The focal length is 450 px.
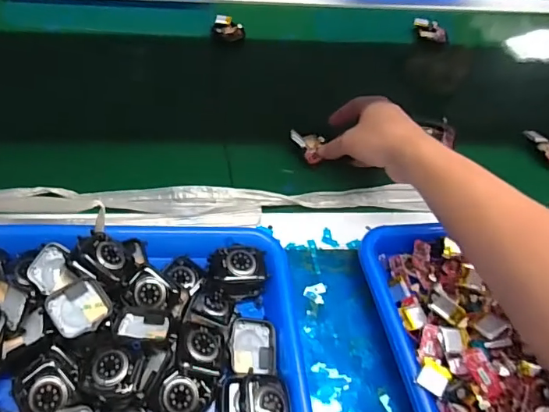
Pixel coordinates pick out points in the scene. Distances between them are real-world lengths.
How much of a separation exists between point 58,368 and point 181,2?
1.826ft

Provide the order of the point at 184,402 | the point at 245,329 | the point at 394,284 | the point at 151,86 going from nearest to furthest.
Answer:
1. the point at 184,402
2. the point at 245,329
3. the point at 394,284
4. the point at 151,86

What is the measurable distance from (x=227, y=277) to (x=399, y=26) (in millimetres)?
517

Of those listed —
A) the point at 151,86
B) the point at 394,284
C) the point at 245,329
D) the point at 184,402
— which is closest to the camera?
the point at 184,402

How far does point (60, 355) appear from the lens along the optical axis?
0.313 meters

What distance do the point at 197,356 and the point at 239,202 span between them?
155mm

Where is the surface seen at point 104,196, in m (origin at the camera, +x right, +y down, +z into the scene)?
(-0.167, -0.010, 0.421)

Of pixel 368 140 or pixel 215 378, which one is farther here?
pixel 368 140

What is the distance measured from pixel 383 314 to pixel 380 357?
0.120ft

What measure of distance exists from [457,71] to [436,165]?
3.396ft

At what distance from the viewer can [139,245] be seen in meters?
0.379

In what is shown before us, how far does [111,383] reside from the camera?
0.301 metres

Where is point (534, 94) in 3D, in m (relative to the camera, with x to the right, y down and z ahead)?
(0.669, -0.305, 1.320)

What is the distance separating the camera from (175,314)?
360mm

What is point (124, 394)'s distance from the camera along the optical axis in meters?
0.301

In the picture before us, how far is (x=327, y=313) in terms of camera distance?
16.23 inches

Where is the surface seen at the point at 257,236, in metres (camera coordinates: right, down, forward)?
(-0.018, 0.026, 0.404)

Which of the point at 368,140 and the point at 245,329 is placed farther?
the point at 368,140

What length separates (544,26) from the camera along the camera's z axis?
110.0 centimetres

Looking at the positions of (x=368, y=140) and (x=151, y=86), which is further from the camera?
(x=151, y=86)

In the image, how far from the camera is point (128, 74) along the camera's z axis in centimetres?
101.4

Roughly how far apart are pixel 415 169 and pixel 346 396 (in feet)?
0.623

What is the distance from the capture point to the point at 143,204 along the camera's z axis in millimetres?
420
